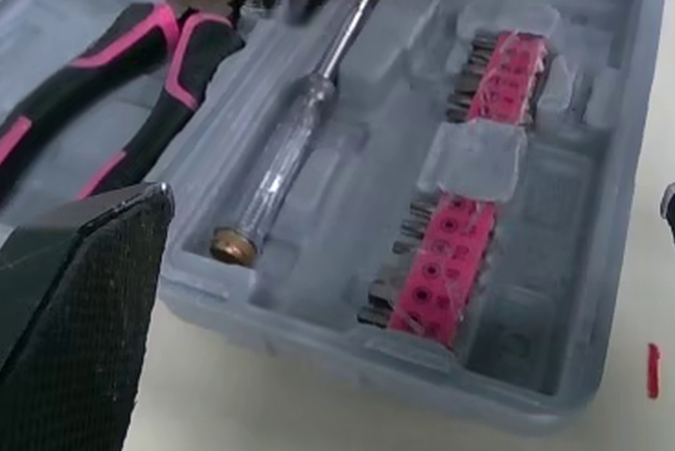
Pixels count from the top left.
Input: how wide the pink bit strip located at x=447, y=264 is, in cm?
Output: 1.7
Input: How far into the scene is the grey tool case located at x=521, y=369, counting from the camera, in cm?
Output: 17.7
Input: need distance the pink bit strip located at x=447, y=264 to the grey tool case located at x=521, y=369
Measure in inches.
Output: 1.3
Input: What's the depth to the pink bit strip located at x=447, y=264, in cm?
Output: 19.2
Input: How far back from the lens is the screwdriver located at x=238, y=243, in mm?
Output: 200
